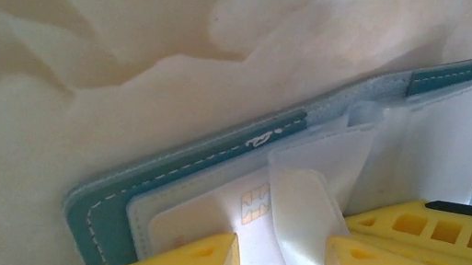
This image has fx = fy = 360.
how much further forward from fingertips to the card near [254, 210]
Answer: approx. 0.7 centimetres
